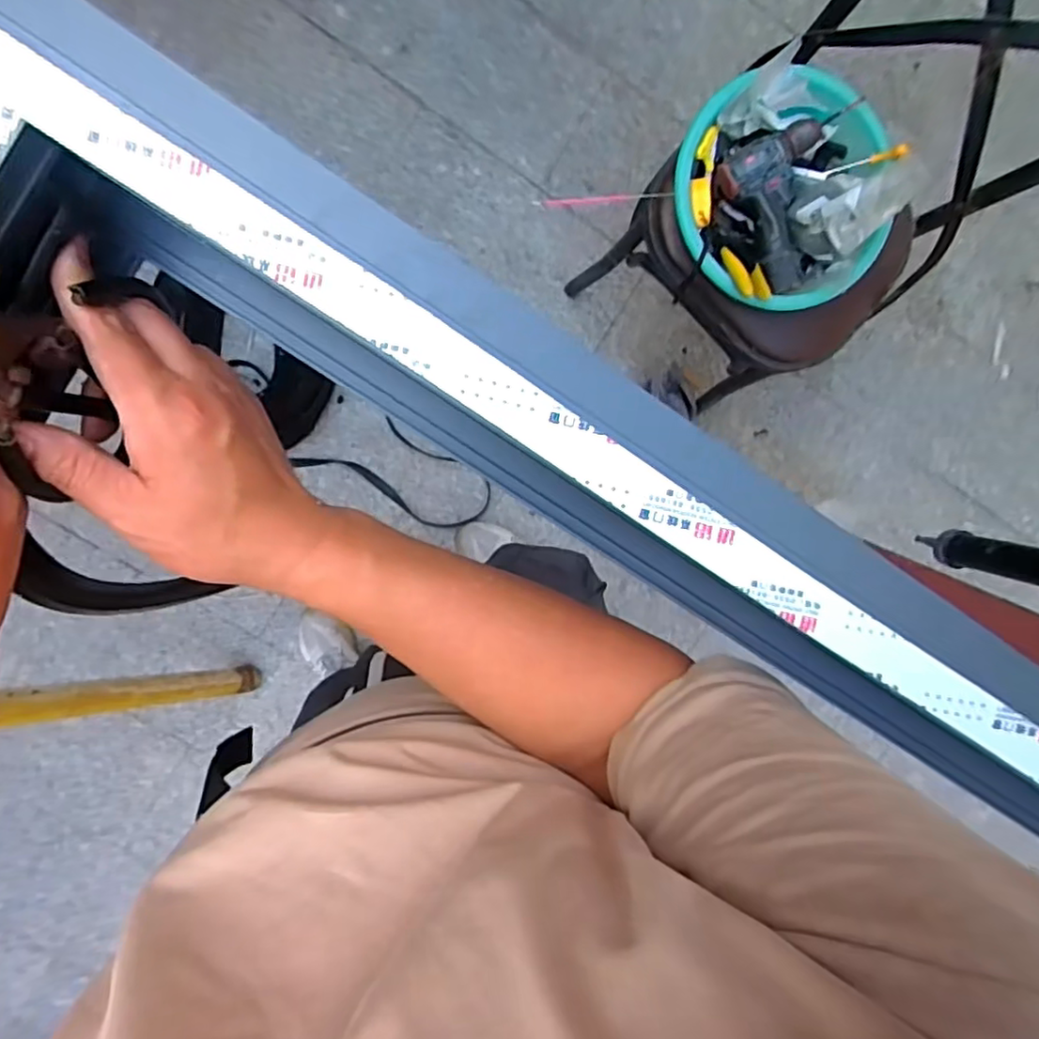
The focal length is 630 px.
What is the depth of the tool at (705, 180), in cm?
91.4
